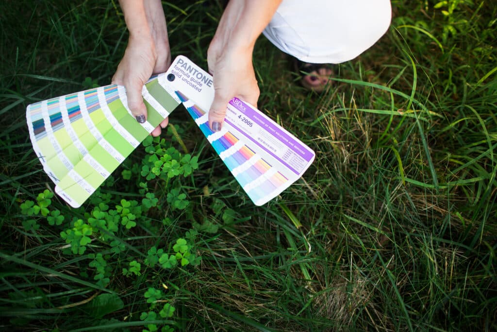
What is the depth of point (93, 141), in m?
0.82
